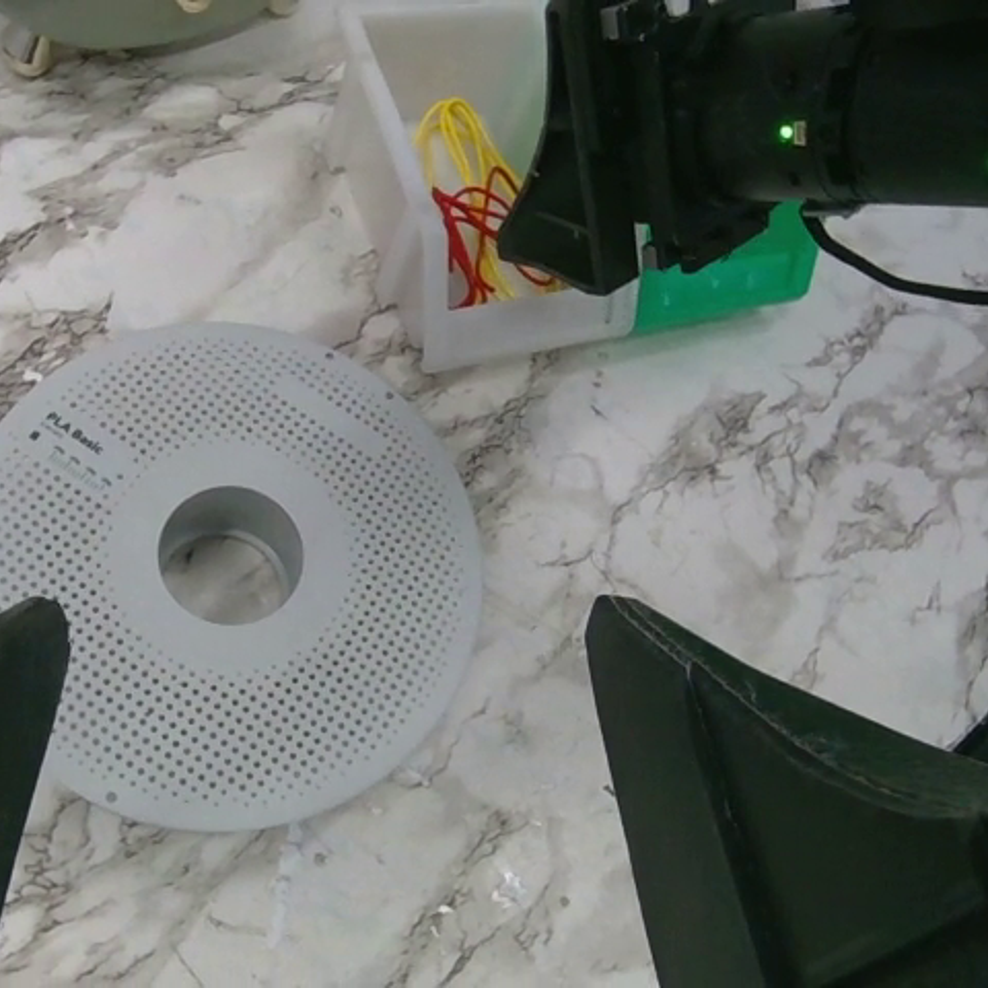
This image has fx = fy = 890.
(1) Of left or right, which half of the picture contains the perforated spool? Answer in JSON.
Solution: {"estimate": "left"}
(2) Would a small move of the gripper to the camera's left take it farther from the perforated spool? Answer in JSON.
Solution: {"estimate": "no"}
